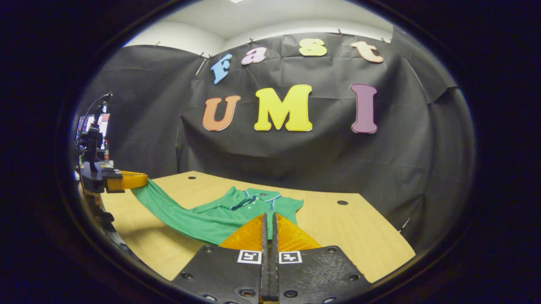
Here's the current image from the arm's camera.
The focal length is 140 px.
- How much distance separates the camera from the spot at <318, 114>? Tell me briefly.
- Depth: 652 mm.
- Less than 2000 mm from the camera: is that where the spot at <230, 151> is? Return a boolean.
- True
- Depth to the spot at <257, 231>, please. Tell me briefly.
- 99 mm.
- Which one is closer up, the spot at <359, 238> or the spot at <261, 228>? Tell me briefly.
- Should be the spot at <261, 228>.
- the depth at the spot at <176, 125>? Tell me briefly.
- Somewhere near 944 mm.
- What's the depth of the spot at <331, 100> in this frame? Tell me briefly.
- 617 mm.
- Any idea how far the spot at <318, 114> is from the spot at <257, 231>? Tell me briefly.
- Close to 687 mm.
